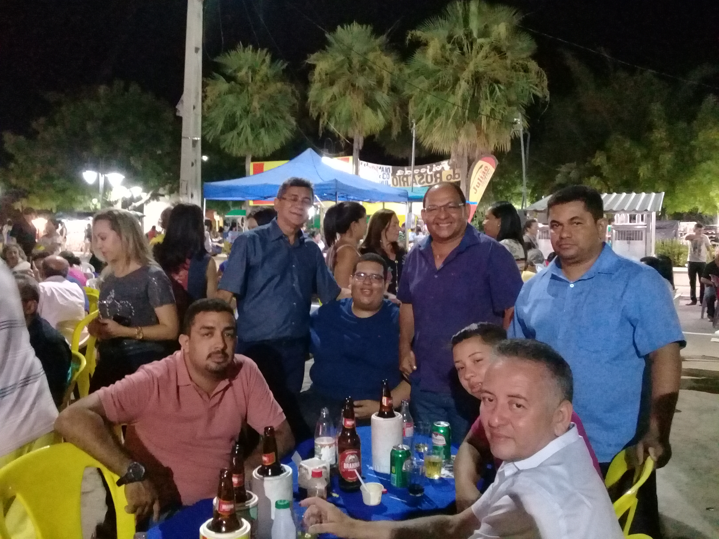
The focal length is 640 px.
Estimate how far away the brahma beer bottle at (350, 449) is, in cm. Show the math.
Edges: (349, 397), (349, 491)
Actual span ~ 30.2 cm
Span in pixels = 491 - 397 = 94 px
Depth = focal length * actual span / span in pixels = 640 * 30.2 / 94 = 205.6 cm
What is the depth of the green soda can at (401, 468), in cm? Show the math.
Edges: (401, 444), (401, 487)
Actual span ~ 14.2 cm
Span in pixels = 487 - 444 = 43 px
Depth = focal length * actual span / span in pixels = 640 * 14.2 / 43 = 211.3 cm
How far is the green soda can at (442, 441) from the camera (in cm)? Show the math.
Edges: (443, 421), (443, 461)
Actual span ~ 14.0 cm
Span in pixels = 461 - 421 = 40 px
Depth = focal length * actual span / span in pixels = 640 * 14.0 / 40 = 224.0 cm
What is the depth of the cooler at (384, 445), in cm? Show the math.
Edges: (387, 418), (387, 474)
Actual span ~ 19.3 cm
Span in pixels = 474 - 418 = 56 px
Depth = focal length * actual span / span in pixels = 640 * 19.3 / 56 = 220.6 cm
